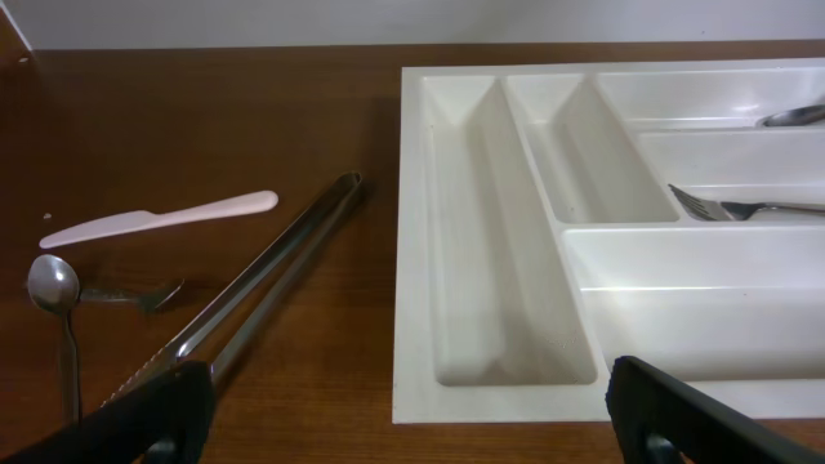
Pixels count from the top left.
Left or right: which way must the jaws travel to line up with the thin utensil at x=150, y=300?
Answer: Left
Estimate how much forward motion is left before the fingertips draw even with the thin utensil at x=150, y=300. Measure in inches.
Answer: 6.2in
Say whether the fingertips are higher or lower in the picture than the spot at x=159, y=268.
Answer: Lower
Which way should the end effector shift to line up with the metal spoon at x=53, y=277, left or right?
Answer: Left
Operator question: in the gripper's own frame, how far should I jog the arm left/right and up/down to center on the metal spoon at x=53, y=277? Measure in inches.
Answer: Left: 9.1in, down: 2.8in
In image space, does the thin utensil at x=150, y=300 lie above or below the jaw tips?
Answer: Above
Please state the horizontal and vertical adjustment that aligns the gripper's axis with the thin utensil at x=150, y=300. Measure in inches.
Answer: Left: 6.9in, down: 3.5in
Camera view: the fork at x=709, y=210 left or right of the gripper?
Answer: Right
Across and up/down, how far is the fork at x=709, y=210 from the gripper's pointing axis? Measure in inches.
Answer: Right: 9.1in, down: 2.2in
